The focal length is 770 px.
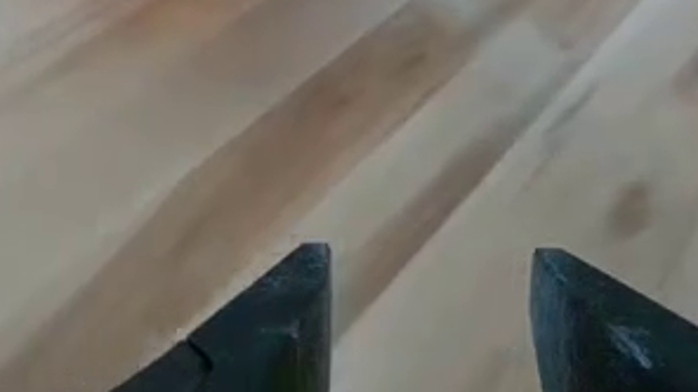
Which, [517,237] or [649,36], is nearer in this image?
[517,237]

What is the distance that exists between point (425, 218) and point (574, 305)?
0.785 feet

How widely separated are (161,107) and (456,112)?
0.136 metres

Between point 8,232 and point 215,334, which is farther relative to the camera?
point 8,232

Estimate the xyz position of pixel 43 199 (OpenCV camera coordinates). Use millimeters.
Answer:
(-110, 1, 278)

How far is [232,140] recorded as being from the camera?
0.314m

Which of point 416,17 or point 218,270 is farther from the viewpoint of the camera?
point 416,17

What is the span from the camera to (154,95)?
31.1cm

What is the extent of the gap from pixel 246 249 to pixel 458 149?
11.3 centimetres

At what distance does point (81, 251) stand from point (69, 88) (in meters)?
0.069

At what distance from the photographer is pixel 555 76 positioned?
0.394m

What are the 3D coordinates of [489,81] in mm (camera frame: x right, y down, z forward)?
(70, -57, 376)

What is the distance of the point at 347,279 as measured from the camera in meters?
0.303

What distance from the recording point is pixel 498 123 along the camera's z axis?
0.365 m

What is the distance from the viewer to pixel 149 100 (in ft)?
1.017

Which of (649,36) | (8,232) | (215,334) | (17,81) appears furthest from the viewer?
(649,36)

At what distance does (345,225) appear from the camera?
1.026 feet

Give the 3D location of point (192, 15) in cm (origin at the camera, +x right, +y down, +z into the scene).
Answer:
(-6.9, -8.0, 33.5)

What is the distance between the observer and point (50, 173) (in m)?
0.283

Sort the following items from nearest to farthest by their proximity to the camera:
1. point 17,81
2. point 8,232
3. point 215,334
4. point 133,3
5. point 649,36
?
point 215,334 < point 8,232 < point 17,81 < point 133,3 < point 649,36

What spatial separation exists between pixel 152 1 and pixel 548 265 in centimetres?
27.2

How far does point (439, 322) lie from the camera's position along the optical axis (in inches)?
12.08

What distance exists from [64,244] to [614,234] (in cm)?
24.1
